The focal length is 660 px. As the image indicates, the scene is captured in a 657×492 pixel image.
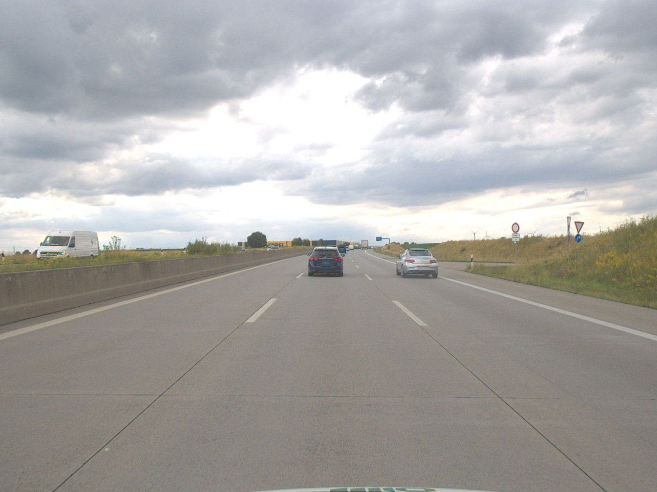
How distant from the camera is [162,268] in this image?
2429 cm

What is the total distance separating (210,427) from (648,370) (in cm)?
581

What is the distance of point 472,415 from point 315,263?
2549cm

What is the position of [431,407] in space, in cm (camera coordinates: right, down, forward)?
(99, 148, 633)

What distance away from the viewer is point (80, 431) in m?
5.55

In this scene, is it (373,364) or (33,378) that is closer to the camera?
(33,378)

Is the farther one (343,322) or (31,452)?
(343,322)

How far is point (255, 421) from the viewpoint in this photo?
5.87 m

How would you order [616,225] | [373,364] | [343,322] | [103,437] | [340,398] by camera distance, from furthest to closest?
[616,225] > [343,322] > [373,364] > [340,398] > [103,437]

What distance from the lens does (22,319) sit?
13170 millimetres

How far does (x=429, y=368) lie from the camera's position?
850 cm

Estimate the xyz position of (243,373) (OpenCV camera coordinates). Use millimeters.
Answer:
(-1027, 1467, 8056)

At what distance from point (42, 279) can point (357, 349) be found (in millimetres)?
7893

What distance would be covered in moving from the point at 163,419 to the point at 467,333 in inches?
288

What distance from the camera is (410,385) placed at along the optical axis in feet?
24.4

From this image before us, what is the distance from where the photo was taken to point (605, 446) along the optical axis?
5.12 metres

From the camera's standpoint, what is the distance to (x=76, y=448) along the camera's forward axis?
16.8 ft

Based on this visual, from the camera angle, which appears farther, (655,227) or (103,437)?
(655,227)

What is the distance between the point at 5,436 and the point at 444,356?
5892mm

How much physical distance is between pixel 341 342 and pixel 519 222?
42023 millimetres

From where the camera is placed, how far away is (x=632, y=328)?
12.8 meters

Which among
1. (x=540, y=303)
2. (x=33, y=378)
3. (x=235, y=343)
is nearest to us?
(x=33, y=378)

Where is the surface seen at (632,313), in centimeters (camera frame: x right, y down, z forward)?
(741, 156, 1599)
